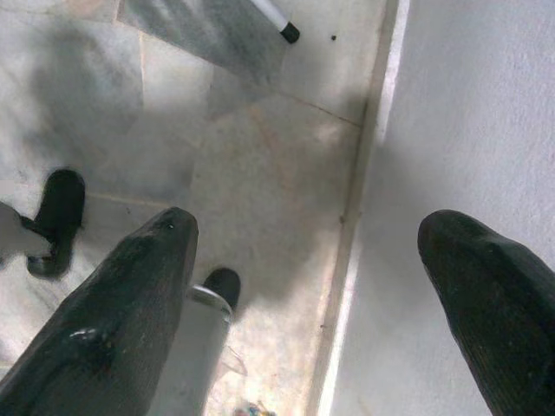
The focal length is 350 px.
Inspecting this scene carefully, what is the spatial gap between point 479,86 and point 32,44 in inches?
28.07

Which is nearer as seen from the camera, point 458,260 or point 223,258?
point 458,260

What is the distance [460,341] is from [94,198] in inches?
26.04

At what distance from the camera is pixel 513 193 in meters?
0.259

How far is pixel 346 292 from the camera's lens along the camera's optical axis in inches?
22.60

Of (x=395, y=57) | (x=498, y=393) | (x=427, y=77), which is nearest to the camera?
(x=498, y=393)

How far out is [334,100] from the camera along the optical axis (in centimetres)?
65.0

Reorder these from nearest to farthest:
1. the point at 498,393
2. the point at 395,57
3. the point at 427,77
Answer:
the point at 498,393 < the point at 427,77 < the point at 395,57

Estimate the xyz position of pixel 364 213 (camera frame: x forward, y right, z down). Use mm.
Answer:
(576, 146, 16)

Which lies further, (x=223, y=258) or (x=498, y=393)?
(x=223, y=258)

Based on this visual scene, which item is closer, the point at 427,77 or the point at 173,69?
the point at 427,77

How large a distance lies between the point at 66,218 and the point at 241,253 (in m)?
0.296

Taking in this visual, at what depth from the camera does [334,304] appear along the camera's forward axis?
0.619 m

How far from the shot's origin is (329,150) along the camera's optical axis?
649 millimetres

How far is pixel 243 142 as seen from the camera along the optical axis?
2.111ft

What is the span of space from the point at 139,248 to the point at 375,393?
0.447 m

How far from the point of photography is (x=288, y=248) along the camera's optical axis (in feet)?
2.114

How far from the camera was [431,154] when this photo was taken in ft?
1.299

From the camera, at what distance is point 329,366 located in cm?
58.4

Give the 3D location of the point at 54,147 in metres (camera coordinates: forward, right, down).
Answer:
(0.628, -0.394, -0.100)

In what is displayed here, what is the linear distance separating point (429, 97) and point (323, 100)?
0.828 feet

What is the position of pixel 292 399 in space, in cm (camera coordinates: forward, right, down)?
(64.2, 3.2, 35.7)

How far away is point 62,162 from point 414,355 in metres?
0.631
